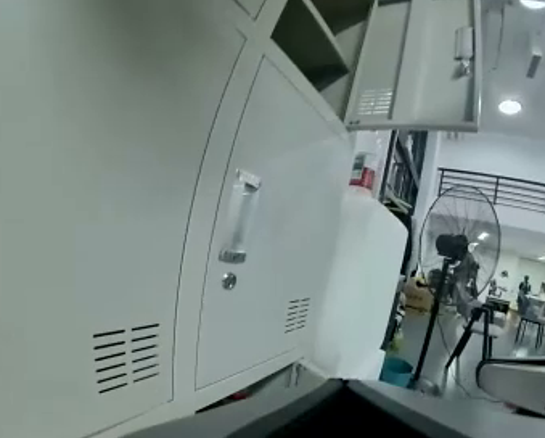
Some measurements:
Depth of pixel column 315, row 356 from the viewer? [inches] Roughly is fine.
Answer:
19 inches
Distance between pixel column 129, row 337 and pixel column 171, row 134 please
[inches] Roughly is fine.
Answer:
7 inches
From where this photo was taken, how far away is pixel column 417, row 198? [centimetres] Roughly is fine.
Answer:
439 centimetres
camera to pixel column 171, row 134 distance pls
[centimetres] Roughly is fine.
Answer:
22 centimetres
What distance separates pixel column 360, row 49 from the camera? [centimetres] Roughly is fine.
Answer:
49 centimetres
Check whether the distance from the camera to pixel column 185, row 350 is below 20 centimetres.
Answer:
no
